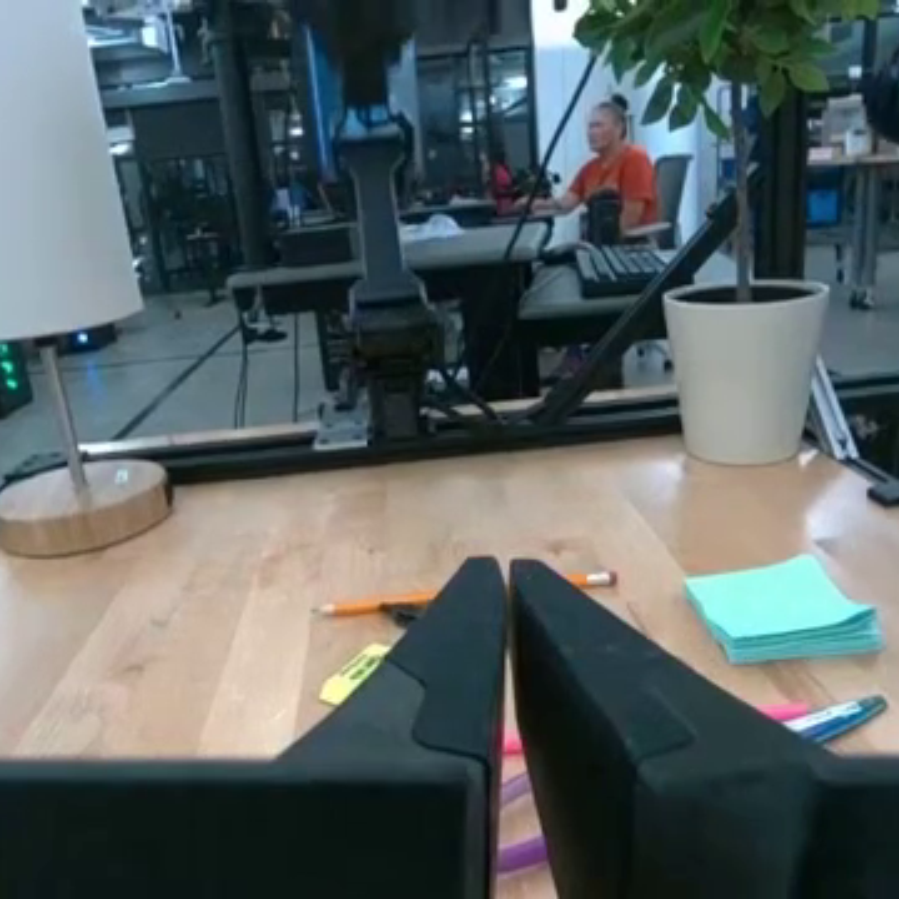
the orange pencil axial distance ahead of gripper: 340 millimeters
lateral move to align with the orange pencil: left by 75 millimeters
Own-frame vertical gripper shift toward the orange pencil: down
